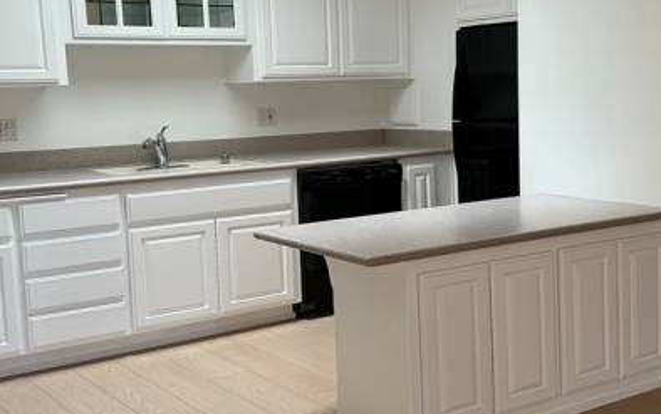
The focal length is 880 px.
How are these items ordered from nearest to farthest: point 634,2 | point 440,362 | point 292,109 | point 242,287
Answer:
1. point 440,362
2. point 634,2
3. point 242,287
4. point 292,109

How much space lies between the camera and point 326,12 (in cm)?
517

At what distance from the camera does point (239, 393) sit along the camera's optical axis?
380cm

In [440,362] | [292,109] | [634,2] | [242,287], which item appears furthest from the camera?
[292,109]

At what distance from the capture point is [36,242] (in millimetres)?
4084

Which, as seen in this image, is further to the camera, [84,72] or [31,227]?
[84,72]

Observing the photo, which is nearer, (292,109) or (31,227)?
(31,227)

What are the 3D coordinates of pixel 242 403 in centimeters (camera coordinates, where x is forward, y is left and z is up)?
(368, 36, -81)

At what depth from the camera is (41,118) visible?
184 inches

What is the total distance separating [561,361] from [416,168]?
2.08m

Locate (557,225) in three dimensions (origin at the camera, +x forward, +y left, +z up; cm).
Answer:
(324, -84, -7)

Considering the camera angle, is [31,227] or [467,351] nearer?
[467,351]

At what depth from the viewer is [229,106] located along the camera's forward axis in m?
5.28

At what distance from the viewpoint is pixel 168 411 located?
361 cm

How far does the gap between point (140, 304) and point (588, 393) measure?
2160 mm

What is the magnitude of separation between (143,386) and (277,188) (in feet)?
4.32

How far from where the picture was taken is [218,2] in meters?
4.80

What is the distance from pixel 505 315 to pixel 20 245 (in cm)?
224

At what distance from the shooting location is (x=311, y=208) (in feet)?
15.9

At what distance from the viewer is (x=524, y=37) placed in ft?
13.5

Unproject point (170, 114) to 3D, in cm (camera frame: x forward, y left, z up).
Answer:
(508, 93, 54)

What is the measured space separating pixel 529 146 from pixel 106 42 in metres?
2.18

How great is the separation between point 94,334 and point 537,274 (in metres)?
2.19
